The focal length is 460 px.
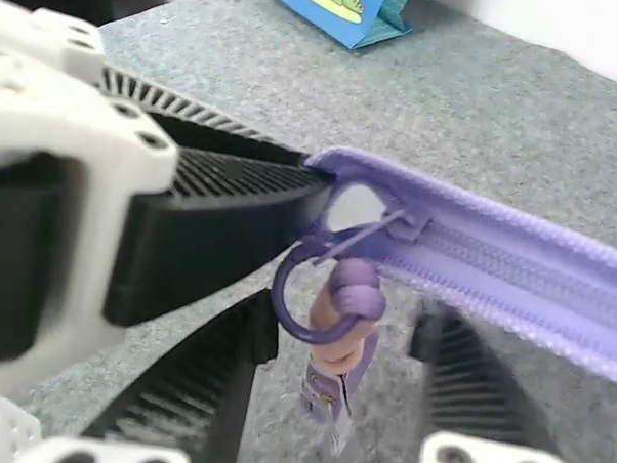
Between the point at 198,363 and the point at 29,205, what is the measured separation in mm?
49

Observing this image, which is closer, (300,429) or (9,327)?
(9,327)

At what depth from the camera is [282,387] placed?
24.6 cm

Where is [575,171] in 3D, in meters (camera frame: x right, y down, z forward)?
(0.198, -0.045, 0.340)

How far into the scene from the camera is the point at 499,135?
37.3 cm

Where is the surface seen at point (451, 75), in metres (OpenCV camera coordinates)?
(0.135, -0.148, 0.435)

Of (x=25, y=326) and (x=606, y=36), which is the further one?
(x=606, y=36)

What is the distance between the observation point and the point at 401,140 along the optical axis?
1.236 feet

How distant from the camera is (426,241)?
123 millimetres

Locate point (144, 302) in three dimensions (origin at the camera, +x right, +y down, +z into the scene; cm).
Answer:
(-2.7, 1.2, 7.6)

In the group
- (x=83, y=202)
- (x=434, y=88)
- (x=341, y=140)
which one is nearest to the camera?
(x=83, y=202)

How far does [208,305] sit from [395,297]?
11.3 centimetres

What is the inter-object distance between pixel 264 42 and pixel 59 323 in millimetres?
475

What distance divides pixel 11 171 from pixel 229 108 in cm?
37.8

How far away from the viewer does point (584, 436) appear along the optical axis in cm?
22.0

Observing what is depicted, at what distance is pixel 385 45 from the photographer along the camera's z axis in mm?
480

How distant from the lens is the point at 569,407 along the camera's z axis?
22.9 cm

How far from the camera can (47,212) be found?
0.213 feet

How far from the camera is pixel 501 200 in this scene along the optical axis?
12.82 inches

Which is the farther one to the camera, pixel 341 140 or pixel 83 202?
pixel 341 140

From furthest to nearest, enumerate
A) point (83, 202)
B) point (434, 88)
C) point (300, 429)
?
point (434, 88) → point (300, 429) → point (83, 202)

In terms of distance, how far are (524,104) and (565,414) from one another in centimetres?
26.9

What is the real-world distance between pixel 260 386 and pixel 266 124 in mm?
235
